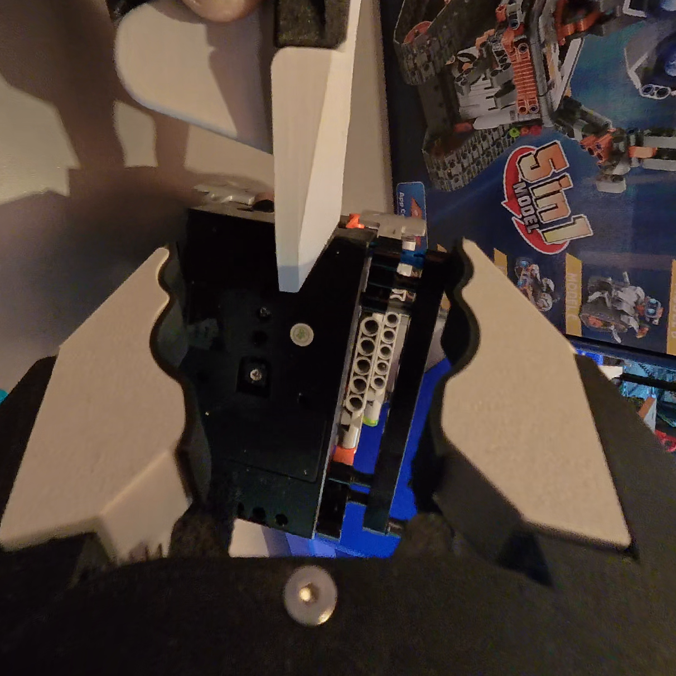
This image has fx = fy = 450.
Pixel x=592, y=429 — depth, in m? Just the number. 0.078
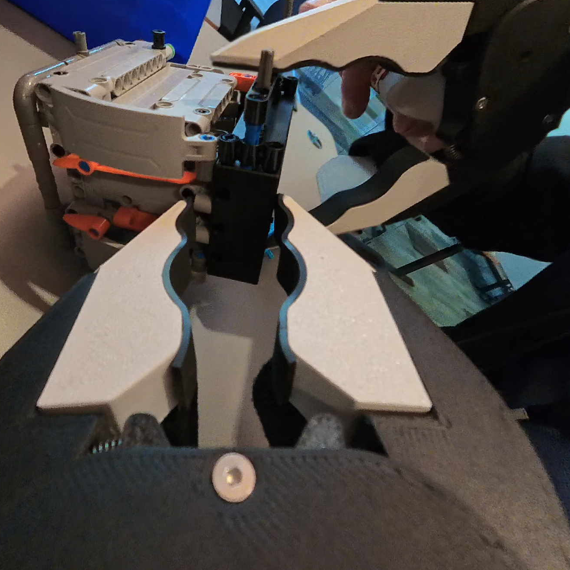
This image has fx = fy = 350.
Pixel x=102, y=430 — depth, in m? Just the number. 0.061
